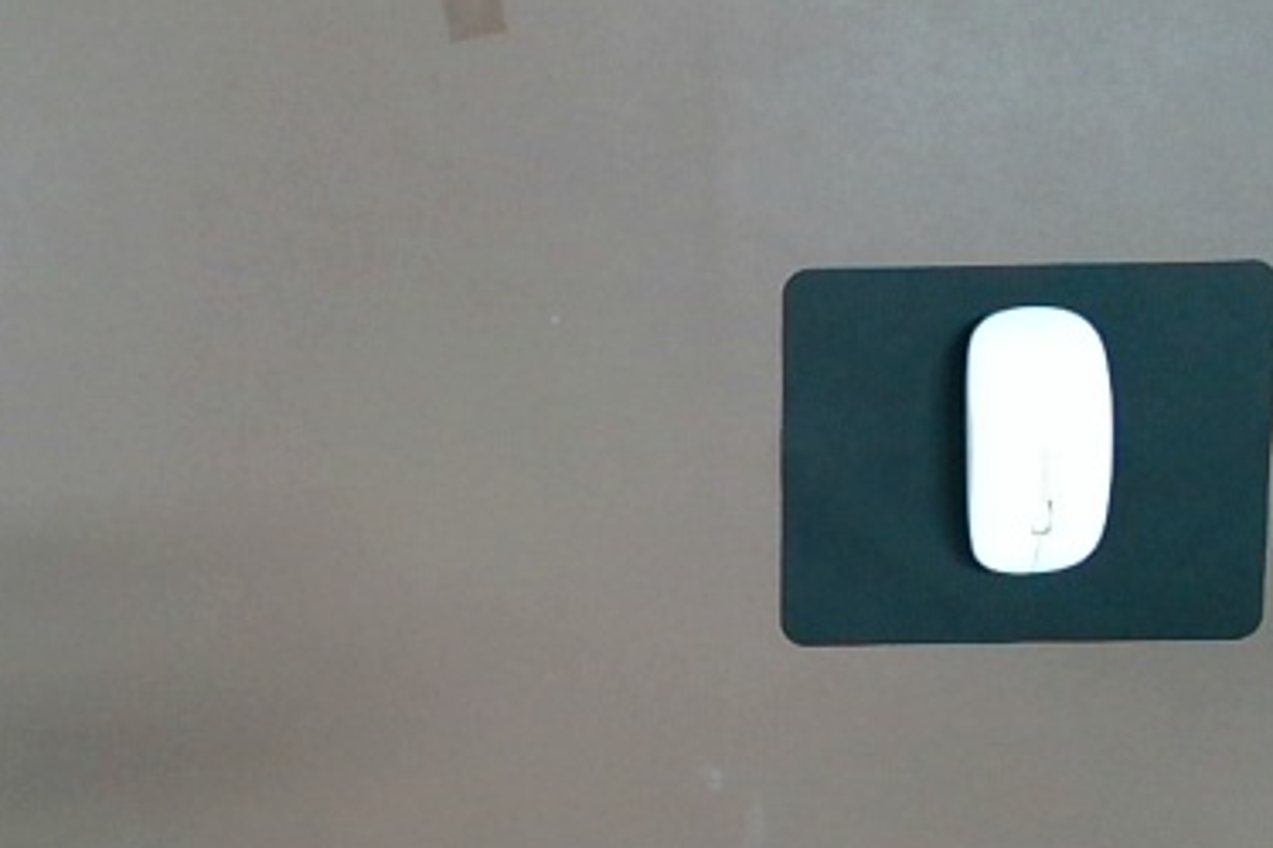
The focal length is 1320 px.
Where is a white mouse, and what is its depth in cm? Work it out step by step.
Position in the image: (1039, 376)
Edges: (1039, 308), (1039, 570)
Span in pixels = 570 - 308 = 262 px
Physical span ≈ 10.9 cm
Depth = focal length * physical span / span in pixels = 1320 * 10.9 / 262 = 54.9 cm
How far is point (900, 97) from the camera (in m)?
0.543
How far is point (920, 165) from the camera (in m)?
0.546
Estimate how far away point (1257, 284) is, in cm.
54.6
